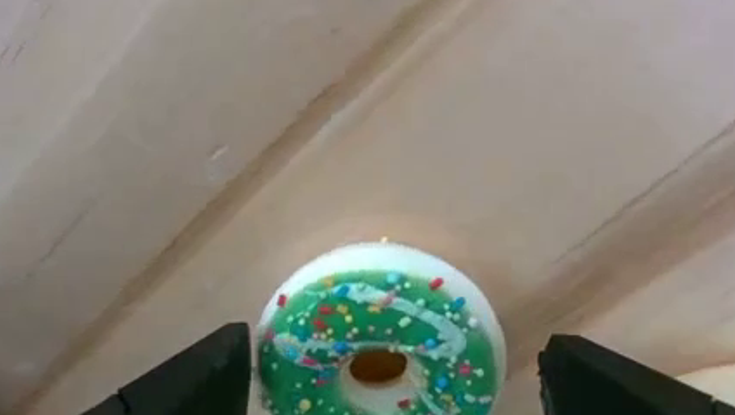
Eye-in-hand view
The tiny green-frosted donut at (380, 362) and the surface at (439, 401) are fifteen millimetres apart.
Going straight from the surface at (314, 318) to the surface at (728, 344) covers ninety-one millimetres.
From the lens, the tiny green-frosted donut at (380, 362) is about one hundred seventeen millimetres away.
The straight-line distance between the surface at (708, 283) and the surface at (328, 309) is seventy-nine millimetres.
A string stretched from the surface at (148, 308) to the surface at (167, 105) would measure forty-four millimetres.
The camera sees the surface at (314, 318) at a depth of one hundred four millimetres.
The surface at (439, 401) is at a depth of one hundred ten millimetres.
